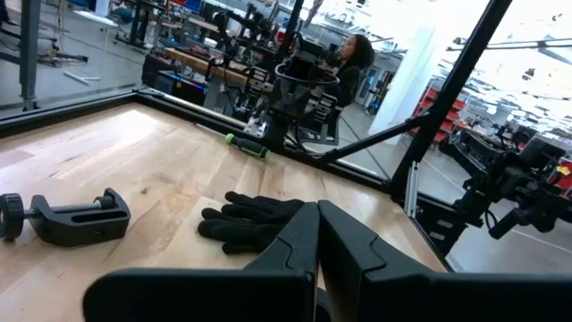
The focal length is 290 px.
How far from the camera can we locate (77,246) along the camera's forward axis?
28.5 cm

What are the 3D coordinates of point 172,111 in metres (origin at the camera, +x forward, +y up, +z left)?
(0.741, 0.134, 0.297)

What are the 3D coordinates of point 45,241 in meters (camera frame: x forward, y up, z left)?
(0.276, -0.075, 0.234)

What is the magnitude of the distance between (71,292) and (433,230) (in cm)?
83.1

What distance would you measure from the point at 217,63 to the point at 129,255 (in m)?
2.193

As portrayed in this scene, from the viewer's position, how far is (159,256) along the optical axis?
312mm

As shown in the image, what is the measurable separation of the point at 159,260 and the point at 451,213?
0.779 metres

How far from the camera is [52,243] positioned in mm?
277

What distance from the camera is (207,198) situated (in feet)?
1.469

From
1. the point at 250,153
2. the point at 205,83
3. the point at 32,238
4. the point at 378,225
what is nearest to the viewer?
the point at 32,238

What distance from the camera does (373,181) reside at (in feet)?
2.620

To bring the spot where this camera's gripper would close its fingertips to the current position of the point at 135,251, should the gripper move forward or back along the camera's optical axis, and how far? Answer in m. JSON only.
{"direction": "forward", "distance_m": 0.196}

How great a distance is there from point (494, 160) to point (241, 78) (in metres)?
1.801

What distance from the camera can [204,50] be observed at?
8.192 feet

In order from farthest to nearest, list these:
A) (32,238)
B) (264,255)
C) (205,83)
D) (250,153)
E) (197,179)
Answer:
(205,83), (250,153), (197,179), (32,238), (264,255)

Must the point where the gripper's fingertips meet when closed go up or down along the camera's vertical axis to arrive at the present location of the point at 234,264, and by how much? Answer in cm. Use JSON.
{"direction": "down", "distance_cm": 10.0}

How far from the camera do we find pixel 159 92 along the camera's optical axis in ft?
2.649

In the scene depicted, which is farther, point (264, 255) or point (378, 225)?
point (378, 225)

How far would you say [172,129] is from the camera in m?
0.657

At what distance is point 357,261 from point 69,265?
30.5 centimetres

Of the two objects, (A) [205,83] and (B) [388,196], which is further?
(A) [205,83]

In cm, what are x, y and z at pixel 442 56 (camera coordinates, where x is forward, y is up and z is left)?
(439.6, 163.4, -237.5)

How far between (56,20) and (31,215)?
4.818 meters

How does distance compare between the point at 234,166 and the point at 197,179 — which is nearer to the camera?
the point at 197,179

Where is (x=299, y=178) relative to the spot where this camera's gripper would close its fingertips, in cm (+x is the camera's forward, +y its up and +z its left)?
(55.0, -1.5, -1.7)

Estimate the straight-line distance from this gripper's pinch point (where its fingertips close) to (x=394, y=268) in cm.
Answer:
5.3

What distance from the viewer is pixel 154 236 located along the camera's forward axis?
33.5cm
